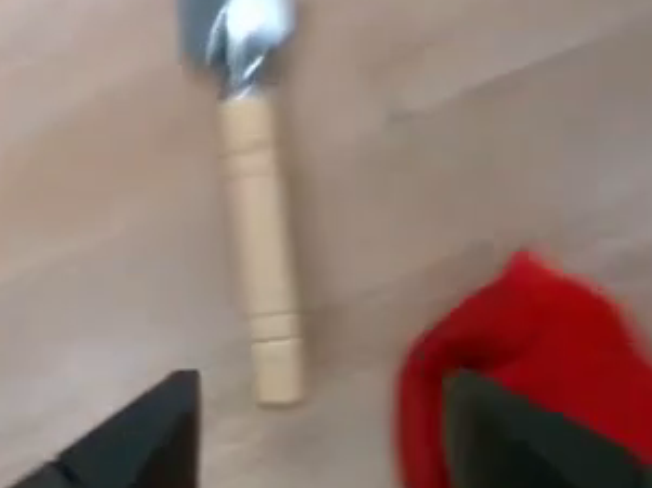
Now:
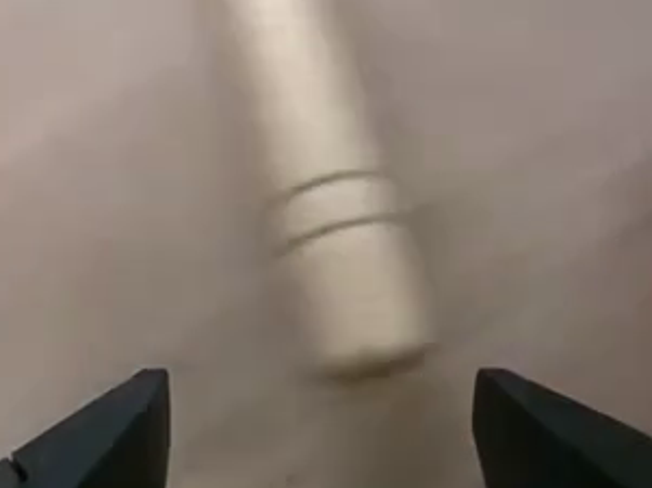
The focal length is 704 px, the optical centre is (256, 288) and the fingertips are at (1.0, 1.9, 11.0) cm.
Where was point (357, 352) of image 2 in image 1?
[273, 401]
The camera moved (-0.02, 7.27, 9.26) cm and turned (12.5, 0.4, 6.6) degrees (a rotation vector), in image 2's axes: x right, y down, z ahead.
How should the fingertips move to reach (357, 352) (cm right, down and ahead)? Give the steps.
In image 1: (273, 401)
Lens distortion: small
Without the rotation = (273, 401) rotated by (-12.5, -0.4, -6.6) degrees = (292, 564)
Shift in y = 564 - 352 = 212 px
Pixels from centre = 564 - 288 = 276 px
Depth = (focal length × move down - pixels from centre × move ahead) / shift = (704 × 7.27 - 276 × 9.26) / 212 = (5118.08 - 2555.76) / 212 = 2562.32 / 212 = 12.1 cm
Right of the camera = (x - centre x) × depth / focal length = (357 - 256) × 12.1 / 704 = 1.7 cm
Down from the camera = (y - centre y) × depth / focal length = (352 - 288) × 12.1 / 704 = 1.1 cm
Offset = (right, down, depth) - fingertips = (1.7, 1.1, 12.1) - (1.0, 1.9, 11.0) = (0.7, -0.8, 1.1) cm
Between the fingers? maybe
